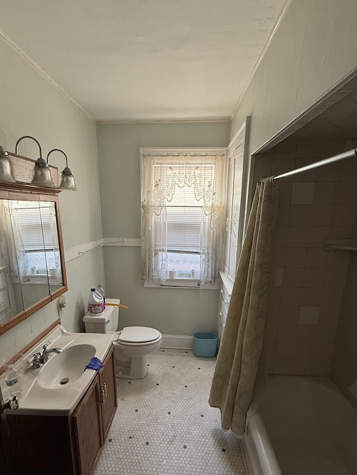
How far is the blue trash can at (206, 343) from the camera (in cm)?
279.1
